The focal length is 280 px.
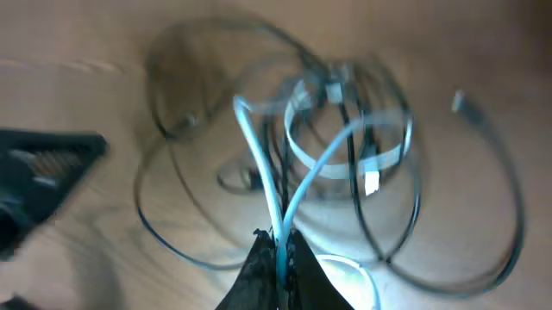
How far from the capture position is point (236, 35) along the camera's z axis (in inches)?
13.39

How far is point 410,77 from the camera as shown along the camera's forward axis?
26.6 cm

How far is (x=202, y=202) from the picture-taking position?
1.119 ft

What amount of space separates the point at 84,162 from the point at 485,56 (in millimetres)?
343

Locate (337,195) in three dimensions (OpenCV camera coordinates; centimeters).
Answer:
(6.5, 4.3, 28.3)

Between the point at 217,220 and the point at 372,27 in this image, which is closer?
the point at 372,27

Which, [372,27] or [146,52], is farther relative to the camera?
[146,52]

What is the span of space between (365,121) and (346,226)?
10.6 cm

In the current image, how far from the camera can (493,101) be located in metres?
0.240

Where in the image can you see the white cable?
(302, 152)

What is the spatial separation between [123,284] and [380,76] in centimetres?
41.5

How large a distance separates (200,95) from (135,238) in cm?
21.2

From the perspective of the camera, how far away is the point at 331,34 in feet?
0.974

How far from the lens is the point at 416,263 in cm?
25.3

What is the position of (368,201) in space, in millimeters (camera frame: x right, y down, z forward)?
(93, 46, 272)

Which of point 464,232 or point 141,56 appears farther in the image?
point 141,56

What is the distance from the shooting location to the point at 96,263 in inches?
15.73

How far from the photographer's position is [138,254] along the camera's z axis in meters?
0.372
